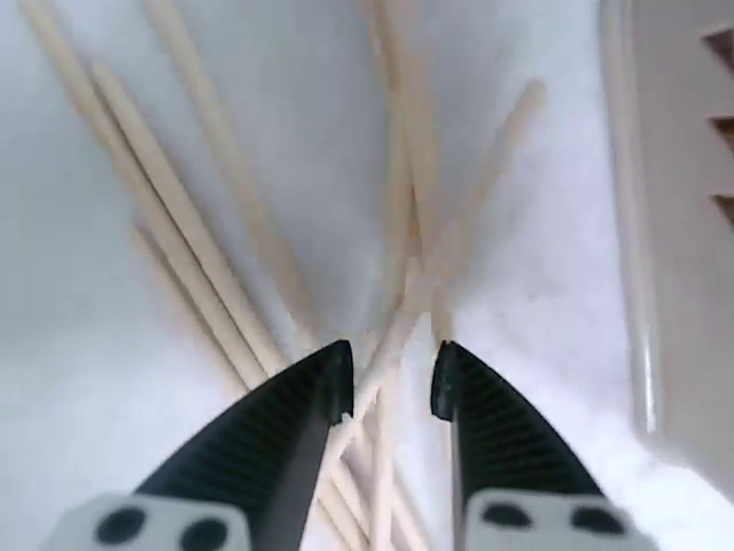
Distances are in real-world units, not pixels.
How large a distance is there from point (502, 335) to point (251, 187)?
8.3 centimetres

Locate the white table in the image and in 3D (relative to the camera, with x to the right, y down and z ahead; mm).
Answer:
[102,378], at (-77, 29, 145)

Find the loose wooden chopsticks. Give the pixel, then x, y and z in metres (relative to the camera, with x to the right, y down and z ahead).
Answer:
(404, 277), at (0.007, 0.000, 0.147)

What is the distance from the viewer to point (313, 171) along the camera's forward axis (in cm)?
13.1

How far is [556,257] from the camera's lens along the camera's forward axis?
5.65 inches

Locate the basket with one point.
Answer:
[677,231]

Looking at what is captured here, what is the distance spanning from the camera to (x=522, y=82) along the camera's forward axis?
0.408 feet

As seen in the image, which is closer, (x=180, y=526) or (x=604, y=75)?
(x=180, y=526)

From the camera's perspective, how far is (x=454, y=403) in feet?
0.358

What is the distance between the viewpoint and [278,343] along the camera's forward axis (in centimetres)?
15.5

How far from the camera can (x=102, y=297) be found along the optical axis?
13.7cm

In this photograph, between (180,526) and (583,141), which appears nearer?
(180,526)

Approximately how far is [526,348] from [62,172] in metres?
0.132

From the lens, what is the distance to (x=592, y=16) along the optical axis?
118 mm

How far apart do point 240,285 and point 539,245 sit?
8.4 centimetres

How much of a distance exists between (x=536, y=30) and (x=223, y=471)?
113 mm

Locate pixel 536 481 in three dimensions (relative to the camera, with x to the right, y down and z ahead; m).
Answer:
(0.026, 0.034, 0.085)

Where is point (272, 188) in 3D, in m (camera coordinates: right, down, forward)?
(-0.027, -0.022, 0.133)

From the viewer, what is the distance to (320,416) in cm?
11.4
